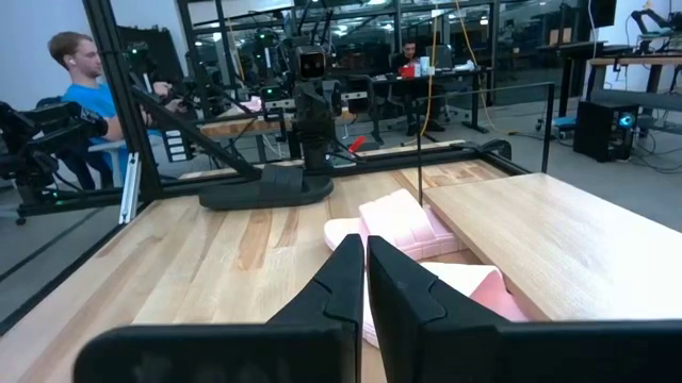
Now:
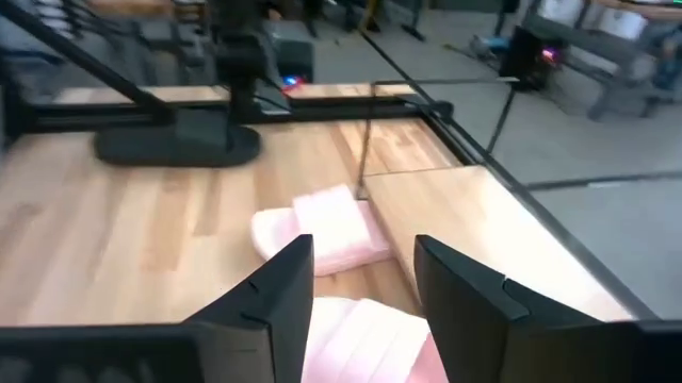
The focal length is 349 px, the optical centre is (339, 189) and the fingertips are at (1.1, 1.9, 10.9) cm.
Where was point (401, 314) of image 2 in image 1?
[459, 266]
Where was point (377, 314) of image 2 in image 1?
[437, 269]
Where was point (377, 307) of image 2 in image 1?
[436, 266]
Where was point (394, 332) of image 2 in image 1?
[453, 277]
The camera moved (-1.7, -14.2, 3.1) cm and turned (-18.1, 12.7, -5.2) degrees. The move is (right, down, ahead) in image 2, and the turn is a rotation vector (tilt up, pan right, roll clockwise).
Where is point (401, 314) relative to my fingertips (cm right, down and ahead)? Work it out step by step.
Match in image 1: (459, 266)
Lens distortion: small
Without the rotation = (459, 266) rotated by (18.1, -12.7, 5.2) degrees = (373, 160)
Disparity in y = 160 - 314 = -154 px
Pixels from centre = 160 - 189 = -29 px
Depth = (focal length · move down - pixels from centre · move ahead) / disparity = (349 · (-14.2) - (-29) · 3.1) / (-154) = (-4955.8 - (-89.9)) / (-154) = -4865.9 / (-154) = 31.6 cm
Right of the camera = (x - centre x) · depth / focal length = (401 - 339) · 31.6 / 349 = 5.6 cm
Down from the camera = (y - centre y) · depth / focal length = (314 - 189) · 31.6 / 349 = 11.3 cm
From the fingertips = (right, down, depth) - fingertips = (5.6, 11.3, 31.6) - (1.1, 1.9, 10.9) = (4.5, 9.4, 20.7) cm
Between the fingers? no
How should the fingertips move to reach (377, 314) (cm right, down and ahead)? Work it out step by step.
Match in image 1: (437, 269)
Lens distortion: small
Without the rotation = (437, 269) rotated by (18.1, -12.7, 5.2) degrees = (353, 161)
Disparity in y = 161 - 314 = -153 px
Pixels from centre = 161 - 189 = -28 px
Depth = (focal length · move down - pixels from centre · move ahead) / disparity = (349 · (-14.2) - (-28) · 3.1) / (-153) = (-4955.8 - (-86.8)) / (-153) = -4869 / (-153) = 31.8 cm
Right of the camera = (x - centre x) · depth / focal length = (377 - 339) · 31.8 / 349 = 3.5 cm
Down from the camera = (y - centre y) · depth / focal length = (314 - 189) · 31.8 / 349 = 11.4 cm
From the fingertips = (right, down, depth) - fingertips = (3.5, 11.4, 31.8) - (1.1, 1.9, 10.9) = (2.4, 9.5, 20.9) cm
Between the fingers? no
